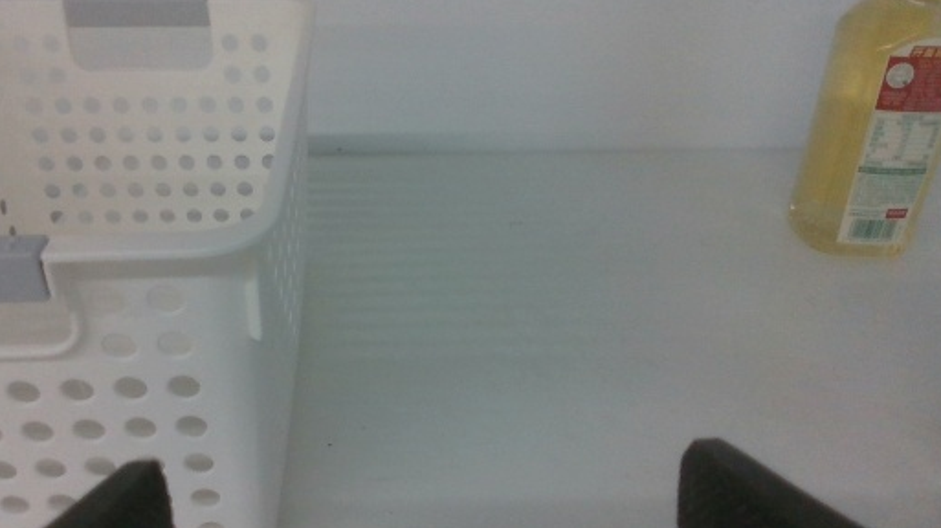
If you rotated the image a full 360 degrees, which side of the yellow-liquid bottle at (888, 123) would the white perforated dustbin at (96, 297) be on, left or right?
left

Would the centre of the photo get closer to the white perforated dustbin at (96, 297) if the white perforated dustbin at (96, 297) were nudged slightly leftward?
no

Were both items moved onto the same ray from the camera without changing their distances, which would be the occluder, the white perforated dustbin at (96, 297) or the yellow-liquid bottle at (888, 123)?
the white perforated dustbin

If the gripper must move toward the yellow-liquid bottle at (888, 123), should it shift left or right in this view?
right

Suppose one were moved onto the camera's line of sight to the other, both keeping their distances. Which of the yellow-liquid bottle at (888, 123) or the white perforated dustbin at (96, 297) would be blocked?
the yellow-liquid bottle

